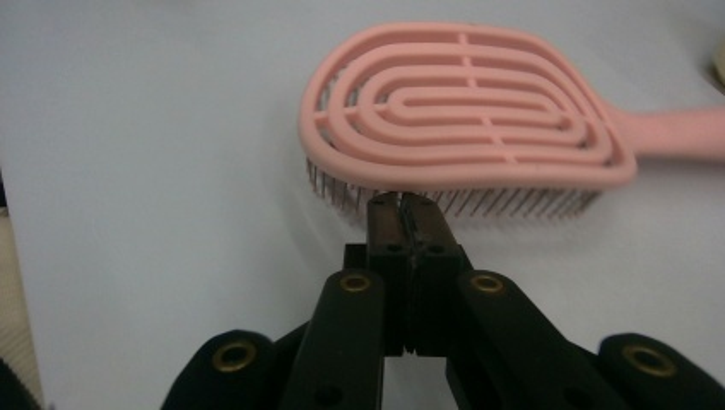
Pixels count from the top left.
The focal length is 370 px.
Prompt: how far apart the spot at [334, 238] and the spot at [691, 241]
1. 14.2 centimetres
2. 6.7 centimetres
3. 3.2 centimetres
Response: 1

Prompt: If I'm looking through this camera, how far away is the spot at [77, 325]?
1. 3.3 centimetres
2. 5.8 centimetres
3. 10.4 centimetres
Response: 3

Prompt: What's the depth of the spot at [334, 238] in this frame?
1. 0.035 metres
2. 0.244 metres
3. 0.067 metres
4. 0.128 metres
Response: 4

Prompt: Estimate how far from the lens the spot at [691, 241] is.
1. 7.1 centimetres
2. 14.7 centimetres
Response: 2

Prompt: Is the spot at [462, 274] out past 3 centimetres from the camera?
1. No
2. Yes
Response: 2

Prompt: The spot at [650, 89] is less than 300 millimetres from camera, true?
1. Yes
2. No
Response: 1

